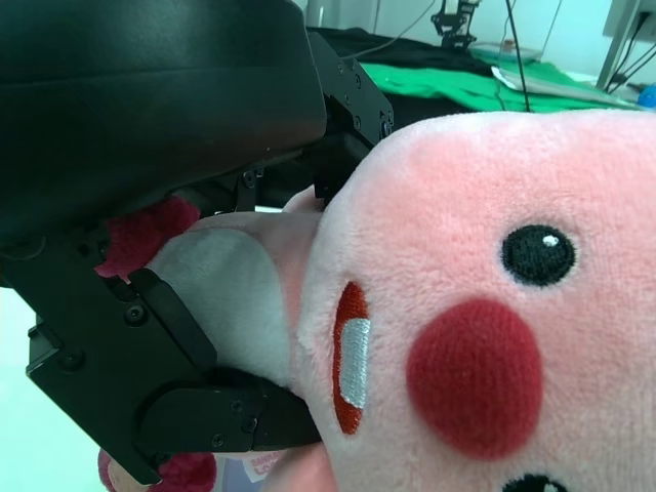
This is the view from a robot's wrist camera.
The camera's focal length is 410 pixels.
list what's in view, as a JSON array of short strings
["pink plush toy", "black gripper", "green cloth", "black cloth", "cables", "white wall"]
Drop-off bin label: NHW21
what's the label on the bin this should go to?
NHW21
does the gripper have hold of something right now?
Yes, it does.
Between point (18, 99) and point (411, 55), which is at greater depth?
point (411, 55)
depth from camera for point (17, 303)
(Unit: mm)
271
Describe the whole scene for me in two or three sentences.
A black robot gripper is holding a pink plush toy with a round red nose, dark eyes and a pale belly. The toy is turned sideways, so its face fills much of the right side. Behind it are green and black cloths, some cables and a white wall.
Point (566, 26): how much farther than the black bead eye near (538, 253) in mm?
1634
